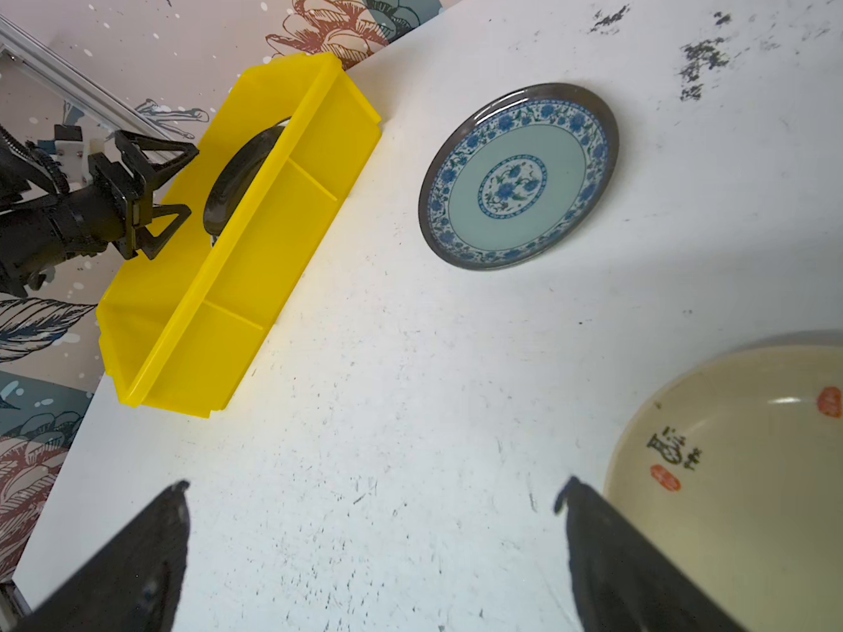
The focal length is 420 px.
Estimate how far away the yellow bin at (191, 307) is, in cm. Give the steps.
Physical size: about 35.1 cm
Opposite edges: (133, 406), (334, 56)
Size in the image = sqrt((334 - 133)^2 + (406 - 56)^2) = 404 px
Distance = focal length * physical size / size in the image = 420 * 35.1 / 404 = 36.5 cm
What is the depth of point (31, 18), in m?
0.680
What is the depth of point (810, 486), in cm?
16.5
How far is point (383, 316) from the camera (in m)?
0.351
